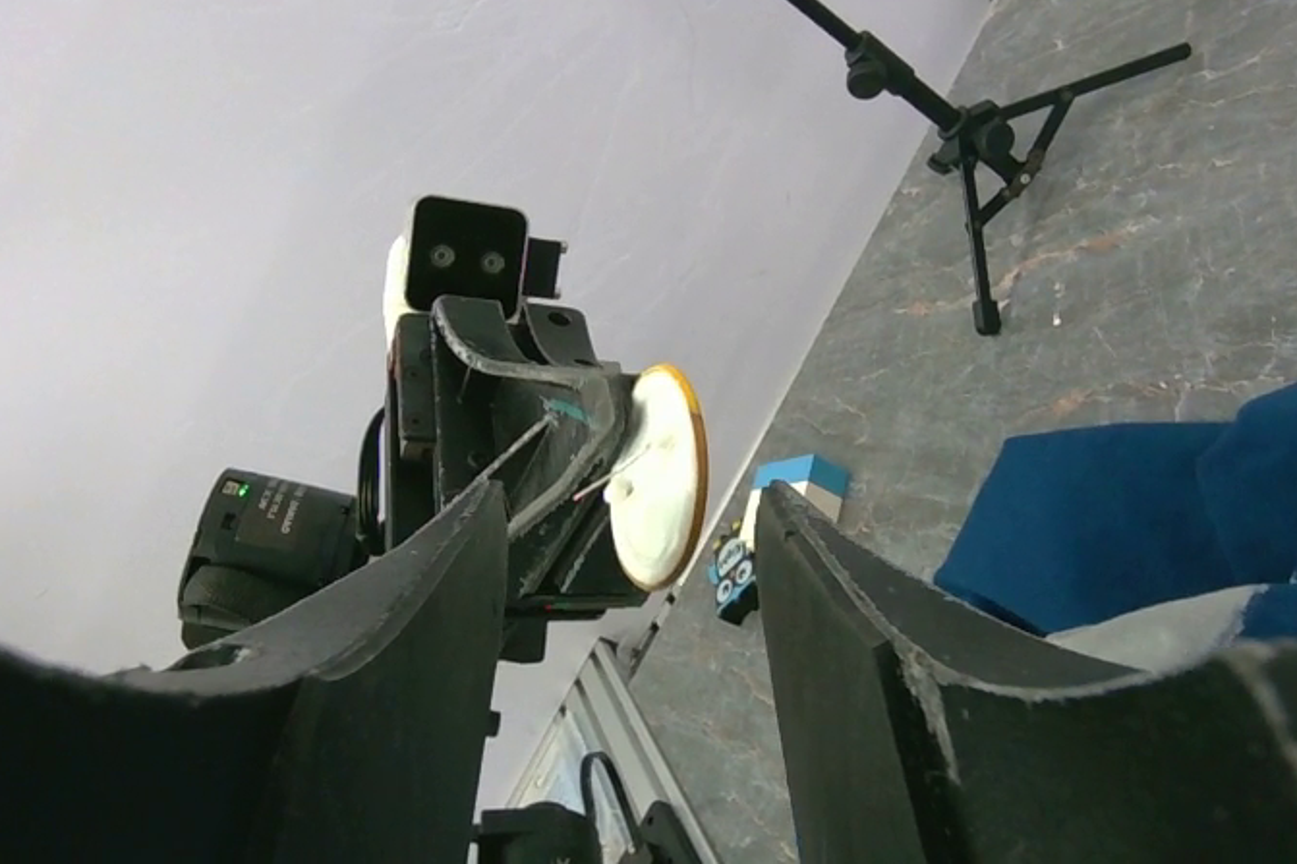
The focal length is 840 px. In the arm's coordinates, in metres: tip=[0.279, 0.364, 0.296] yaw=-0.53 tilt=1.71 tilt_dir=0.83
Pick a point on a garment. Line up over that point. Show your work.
Garment: at (1257, 497)
Spot straight below the gripper: (663, 513)
Offset right in the image ~ 0.045 m
Offset up in the image ~ 0.104 m
Image right, in the arm's axes = (cos(yaw), sin(yaw)) = (cos(-0.53), sin(-0.53)) = (0.863, -0.506)
Image up, in the arm's axes = (-sin(yaw), cos(yaw)) = (0.506, 0.863)
Move = offset right * image right + offset up * image up = 0.045 * (0.863, -0.506) + 0.104 * (0.506, 0.863) = (0.091, 0.067) m
New position = tip + move = (0.279, 0.364) + (0.091, 0.067) = (0.370, 0.431) m
Length of the move = sqrt(0.091**2 + 0.067**2) = 0.113 m
Lined up to begin with (within 0.02 m)? 0.113 >= 0.02, so no
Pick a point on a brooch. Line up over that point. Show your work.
Brooch: at (660, 476)
Spot straight below the gripper: (663, 513)
Offset right in the image ~ 0.001 m
Offset up in the image ~ 0.009 m
Image right, in the arm's axes = (cos(yaw), sin(yaw)) = (cos(-0.53), sin(-0.53)) = (0.863, -0.506)
Image up, in the arm's axes = (-sin(yaw), cos(yaw)) = (0.506, 0.863)
Move = offset right * image right + offset up * image up = 0.001 * (0.863, -0.506) + 0.009 * (0.506, 0.863) = (0.005, 0.007) m
New position = tip + move = (0.279, 0.364) + (0.005, 0.007) = (0.284, 0.371) m
Length of the move = sqrt(0.005**2 + 0.007**2) = 0.009 m
Lined up to begin with (within 0.02 m)? 0.009 < 0.02, so yes
